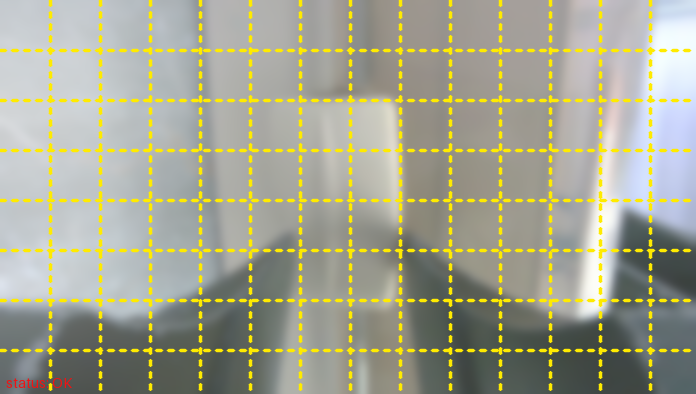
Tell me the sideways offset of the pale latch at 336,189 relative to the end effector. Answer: 0.2 inches left
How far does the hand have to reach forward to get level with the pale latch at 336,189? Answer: 0.6 inches
